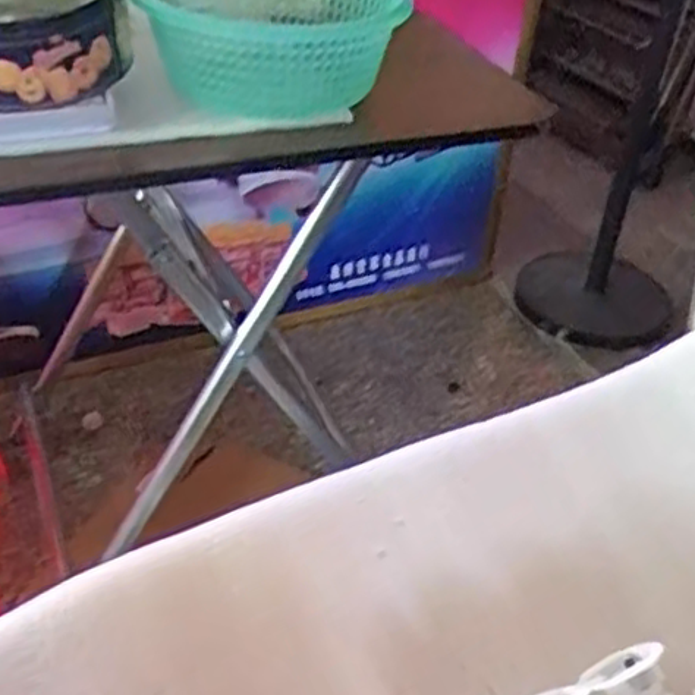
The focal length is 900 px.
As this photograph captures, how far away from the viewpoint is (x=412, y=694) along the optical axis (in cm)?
33.0

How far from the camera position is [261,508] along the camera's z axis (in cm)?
36.0

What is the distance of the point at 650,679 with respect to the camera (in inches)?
12.44

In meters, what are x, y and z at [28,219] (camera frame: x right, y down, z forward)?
(-0.435, -0.175, 1.223)

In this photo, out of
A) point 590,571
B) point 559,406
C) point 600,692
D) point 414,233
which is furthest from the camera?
point 414,233

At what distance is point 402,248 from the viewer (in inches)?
66.82

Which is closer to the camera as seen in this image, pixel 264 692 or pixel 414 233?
pixel 264 692

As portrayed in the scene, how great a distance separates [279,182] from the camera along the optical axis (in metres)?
1.422

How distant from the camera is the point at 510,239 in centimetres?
179.6

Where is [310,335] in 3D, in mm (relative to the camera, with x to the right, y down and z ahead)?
(-70, -23, 1675)

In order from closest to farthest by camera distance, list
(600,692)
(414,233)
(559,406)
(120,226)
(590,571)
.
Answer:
1. (600,692)
2. (590,571)
3. (559,406)
4. (120,226)
5. (414,233)

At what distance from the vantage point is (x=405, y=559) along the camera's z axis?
0.360 meters

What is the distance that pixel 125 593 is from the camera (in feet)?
1.122

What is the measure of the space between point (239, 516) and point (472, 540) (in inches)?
3.69

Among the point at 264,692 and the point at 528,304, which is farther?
the point at 528,304

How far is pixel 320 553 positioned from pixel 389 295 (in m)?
1.411

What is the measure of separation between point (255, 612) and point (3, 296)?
3.929 feet

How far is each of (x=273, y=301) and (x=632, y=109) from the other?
4.957 feet

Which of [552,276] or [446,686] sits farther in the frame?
[552,276]

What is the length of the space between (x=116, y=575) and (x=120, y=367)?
47.09 inches

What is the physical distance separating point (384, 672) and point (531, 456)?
0.106 meters

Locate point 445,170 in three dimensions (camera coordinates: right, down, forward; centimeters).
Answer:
(17.5, -31.8, 161.8)

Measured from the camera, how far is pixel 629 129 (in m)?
2.163
